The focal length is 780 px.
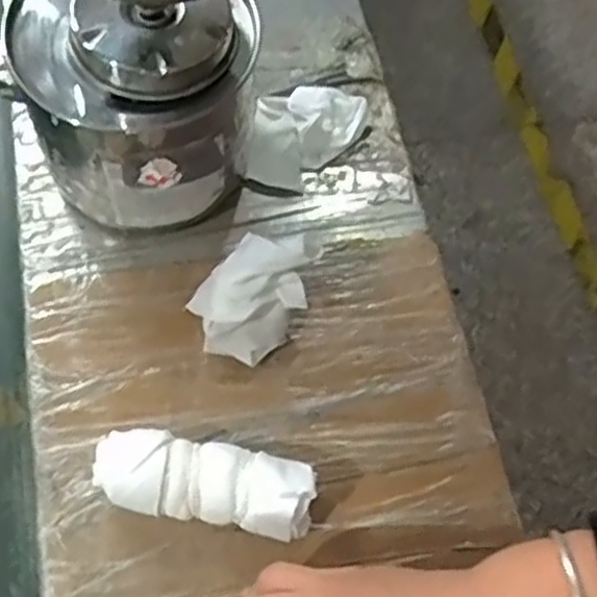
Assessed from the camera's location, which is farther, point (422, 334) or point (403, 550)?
point (422, 334)

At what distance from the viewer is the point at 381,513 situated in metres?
0.441

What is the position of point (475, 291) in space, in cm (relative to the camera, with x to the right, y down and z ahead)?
(29.6, -1.2, 131.7)

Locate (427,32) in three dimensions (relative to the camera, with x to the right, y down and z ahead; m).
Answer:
(0.260, -0.535, 1.604)

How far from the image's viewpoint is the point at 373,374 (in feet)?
1.568

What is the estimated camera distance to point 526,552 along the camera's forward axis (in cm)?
34.6

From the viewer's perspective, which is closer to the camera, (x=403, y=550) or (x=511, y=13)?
(x=403, y=550)

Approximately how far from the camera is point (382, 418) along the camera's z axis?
46.8cm

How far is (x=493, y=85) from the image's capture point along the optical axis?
164.4 centimetres

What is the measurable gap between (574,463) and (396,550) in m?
0.827

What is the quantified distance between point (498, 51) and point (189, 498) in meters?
1.517

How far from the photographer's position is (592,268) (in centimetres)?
146.4

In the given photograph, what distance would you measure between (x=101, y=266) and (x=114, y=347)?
0.188 ft

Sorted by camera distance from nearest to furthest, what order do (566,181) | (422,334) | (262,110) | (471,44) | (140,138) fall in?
1. (140,138)
2. (422,334)
3. (262,110)
4. (566,181)
5. (471,44)

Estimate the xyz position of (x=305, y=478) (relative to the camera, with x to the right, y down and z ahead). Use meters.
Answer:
(0.004, 0.095, 0.407)

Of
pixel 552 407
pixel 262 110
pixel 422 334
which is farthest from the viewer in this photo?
pixel 552 407

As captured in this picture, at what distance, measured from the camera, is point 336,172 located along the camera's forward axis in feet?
1.786

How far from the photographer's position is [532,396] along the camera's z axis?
1197 mm

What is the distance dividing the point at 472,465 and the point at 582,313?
104.0 cm

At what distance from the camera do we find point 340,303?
0.498 m

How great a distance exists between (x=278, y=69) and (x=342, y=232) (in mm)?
151

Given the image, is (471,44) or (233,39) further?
(471,44)

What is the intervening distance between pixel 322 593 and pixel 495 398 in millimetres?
912
